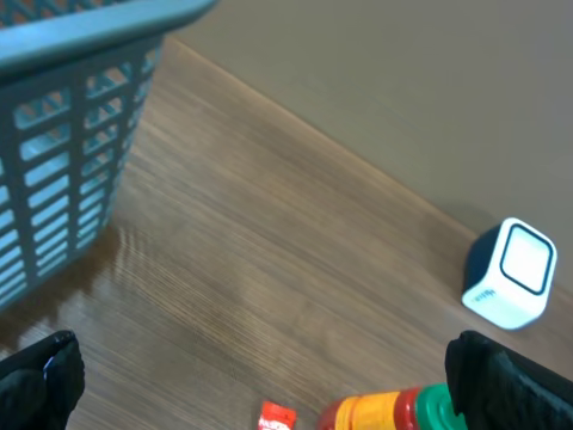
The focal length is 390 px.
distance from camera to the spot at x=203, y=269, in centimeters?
~42.0 cm
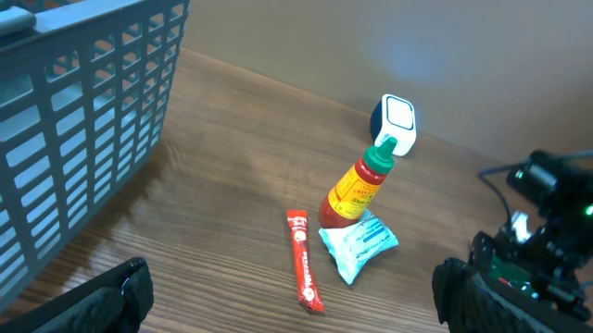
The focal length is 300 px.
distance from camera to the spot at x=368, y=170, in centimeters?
~39.8 cm
